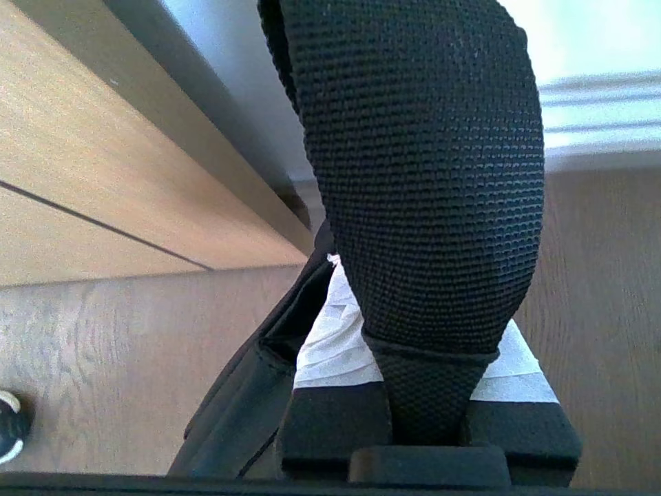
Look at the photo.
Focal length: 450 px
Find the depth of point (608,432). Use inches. approximately 21.3in
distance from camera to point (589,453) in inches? approximately 21.4in
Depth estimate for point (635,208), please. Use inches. approximately 23.8in
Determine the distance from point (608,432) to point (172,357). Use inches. approximately 23.5in
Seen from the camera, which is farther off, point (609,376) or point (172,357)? point (172,357)
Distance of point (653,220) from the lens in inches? approximately 23.5in
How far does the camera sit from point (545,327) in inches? approximately 23.0in
